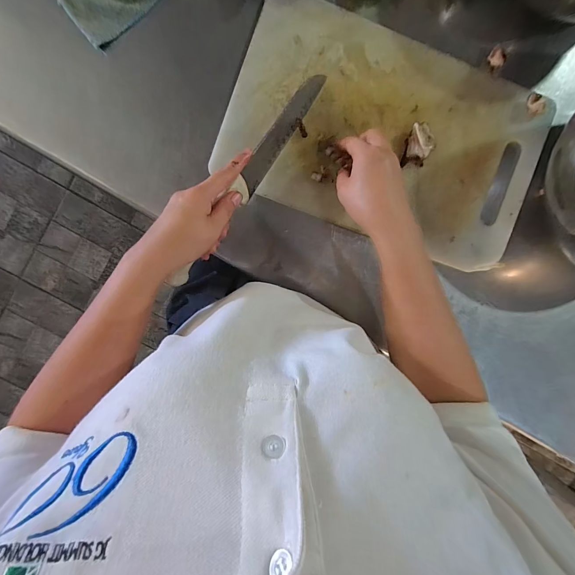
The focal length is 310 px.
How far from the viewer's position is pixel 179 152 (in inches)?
14.36

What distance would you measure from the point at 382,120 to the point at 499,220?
0.668ft

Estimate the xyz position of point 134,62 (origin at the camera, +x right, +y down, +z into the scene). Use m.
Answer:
(-0.181, -0.267, 0.348)

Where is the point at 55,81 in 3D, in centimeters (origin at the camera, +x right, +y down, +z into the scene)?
(-27.6, -24.6, 34.6)

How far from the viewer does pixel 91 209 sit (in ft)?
3.693

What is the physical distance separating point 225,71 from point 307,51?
103mm

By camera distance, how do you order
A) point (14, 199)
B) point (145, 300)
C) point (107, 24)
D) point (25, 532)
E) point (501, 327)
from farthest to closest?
point (14, 199), point (501, 327), point (107, 24), point (145, 300), point (25, 532)

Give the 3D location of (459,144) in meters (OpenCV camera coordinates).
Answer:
(0.217, -0.182, 0.390)

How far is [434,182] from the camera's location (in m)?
0.392

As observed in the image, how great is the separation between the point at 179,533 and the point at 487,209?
0.468 meters

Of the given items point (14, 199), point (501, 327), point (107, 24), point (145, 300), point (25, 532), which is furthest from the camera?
point (14, 199)

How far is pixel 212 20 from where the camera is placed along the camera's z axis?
0.350 meters

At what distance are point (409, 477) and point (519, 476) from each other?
129mm

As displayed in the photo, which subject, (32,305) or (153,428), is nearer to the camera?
(153,428)

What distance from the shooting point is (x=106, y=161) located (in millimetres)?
357

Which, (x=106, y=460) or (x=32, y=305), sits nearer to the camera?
(x=106, y=460)

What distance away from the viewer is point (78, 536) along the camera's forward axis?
131 millimetres

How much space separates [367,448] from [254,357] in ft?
0.286

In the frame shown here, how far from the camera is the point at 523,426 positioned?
18.16 inches

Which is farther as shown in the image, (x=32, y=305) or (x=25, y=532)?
(x=32, y=305)

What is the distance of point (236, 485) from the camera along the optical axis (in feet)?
0.489

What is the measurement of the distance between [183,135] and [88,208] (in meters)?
0.989

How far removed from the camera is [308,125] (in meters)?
0.370
